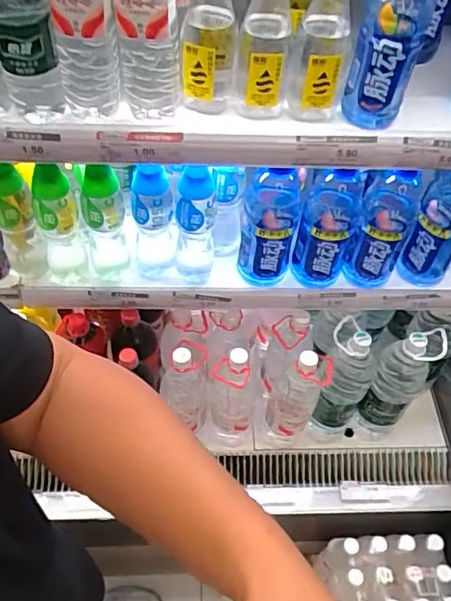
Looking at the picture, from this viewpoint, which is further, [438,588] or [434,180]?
[438,588]

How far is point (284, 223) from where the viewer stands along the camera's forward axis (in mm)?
794

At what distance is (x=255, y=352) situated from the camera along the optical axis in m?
1.294

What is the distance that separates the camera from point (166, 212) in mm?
799

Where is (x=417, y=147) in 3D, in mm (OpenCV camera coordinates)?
(241, -192, 682)

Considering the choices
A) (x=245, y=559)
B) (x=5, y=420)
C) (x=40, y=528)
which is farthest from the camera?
(x=40, y=528)

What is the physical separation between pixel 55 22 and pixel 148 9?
10.1cm

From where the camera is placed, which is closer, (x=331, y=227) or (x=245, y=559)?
(x=245, y=559)

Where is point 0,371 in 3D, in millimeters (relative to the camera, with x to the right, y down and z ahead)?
(-147, 47, 343)

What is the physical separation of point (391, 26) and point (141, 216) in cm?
40.4

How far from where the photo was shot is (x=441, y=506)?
3.680ft

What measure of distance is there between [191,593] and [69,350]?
124.9cm

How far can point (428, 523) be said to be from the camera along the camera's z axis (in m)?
1.150

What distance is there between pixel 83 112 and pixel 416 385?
2.508 ft

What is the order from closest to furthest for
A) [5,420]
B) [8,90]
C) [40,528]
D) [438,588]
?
1. [5,420]
2. [40,528]
3. [8,90]
4. [438,588]

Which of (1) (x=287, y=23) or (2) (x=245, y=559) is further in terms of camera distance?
(1) (x=287, y=23)

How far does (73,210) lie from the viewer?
2.591 feet

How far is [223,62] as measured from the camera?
67.8 centimetres

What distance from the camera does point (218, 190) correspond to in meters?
0.834

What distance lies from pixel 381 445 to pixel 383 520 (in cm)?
16.1

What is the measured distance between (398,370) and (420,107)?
50.3 centimetres

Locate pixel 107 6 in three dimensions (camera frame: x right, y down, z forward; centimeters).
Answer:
(-12.4, -30.8, 57.1)

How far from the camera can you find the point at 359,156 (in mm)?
677
